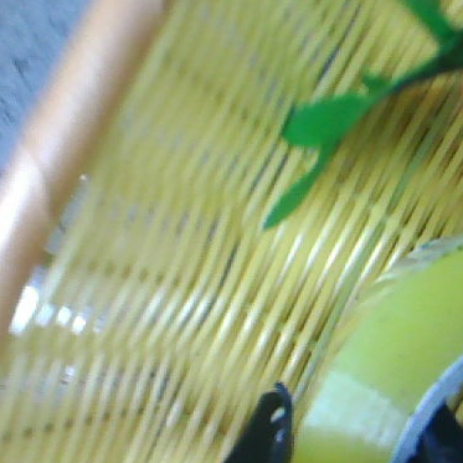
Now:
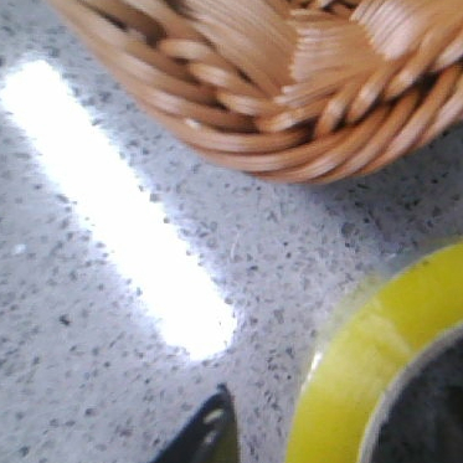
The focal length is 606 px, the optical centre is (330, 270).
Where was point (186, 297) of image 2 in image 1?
out of view
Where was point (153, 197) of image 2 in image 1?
out of view
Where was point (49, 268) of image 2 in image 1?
out of view
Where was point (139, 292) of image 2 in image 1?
out of view
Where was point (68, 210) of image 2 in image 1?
out of view
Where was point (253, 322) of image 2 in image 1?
out of view
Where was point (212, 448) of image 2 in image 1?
on the gripper
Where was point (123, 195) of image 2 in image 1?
out of view
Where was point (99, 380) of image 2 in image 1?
out of view
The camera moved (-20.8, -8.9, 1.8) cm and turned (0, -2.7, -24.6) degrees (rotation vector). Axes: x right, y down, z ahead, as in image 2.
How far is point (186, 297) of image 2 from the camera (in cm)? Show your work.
Same point in image 1: out of view, so can't triangulate
Depth ≈ 16.4 cm
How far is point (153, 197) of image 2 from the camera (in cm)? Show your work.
Same point in image 1: out of view, so can't triangulate
Depth ≈ 16.2 cm
